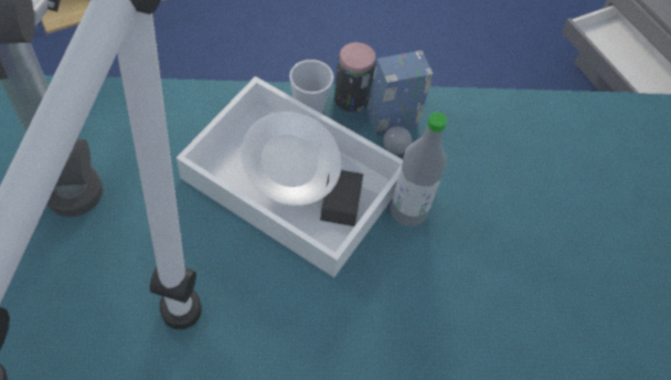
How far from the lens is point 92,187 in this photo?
137.7 cm

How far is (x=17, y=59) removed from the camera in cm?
102.3

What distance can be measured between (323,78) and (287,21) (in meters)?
1.30

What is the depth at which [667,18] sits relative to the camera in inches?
90.00

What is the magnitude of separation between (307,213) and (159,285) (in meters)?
0.37

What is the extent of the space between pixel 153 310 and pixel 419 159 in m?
0.56

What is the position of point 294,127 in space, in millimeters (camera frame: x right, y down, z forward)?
(-84, -127, 1436)

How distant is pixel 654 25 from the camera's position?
2.30 meters

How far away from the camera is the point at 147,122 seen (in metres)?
0.84

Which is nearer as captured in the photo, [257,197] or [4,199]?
[4,199]

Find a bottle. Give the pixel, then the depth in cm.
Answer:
(419, 175), 127.1 cm

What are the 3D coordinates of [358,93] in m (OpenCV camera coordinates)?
(0.048, -0.206, 1.507)

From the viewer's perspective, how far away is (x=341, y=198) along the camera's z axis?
138.7 cm

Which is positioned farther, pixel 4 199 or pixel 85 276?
pixel 85 276

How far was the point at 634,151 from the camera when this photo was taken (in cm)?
156.5

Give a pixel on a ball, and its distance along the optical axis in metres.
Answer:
(397, 140), 1.470 metres

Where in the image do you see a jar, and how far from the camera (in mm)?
(354, 76), 1461 mm

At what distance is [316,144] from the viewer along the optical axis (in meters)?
1.44

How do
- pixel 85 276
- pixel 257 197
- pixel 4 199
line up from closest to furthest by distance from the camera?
pixel 4 199, pixel 85 276, pixel 257 197

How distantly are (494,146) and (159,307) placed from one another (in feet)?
2.56

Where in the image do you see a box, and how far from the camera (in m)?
[342,199], 1.386 m
